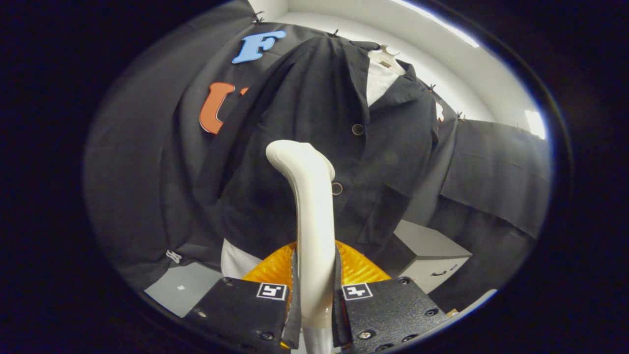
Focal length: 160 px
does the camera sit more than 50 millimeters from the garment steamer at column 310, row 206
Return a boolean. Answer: true
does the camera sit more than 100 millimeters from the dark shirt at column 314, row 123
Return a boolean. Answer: true
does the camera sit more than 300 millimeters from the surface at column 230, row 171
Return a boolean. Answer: false
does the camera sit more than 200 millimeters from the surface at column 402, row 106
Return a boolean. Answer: true
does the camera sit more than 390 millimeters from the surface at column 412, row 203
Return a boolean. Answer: true
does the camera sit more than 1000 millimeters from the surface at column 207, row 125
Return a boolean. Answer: false
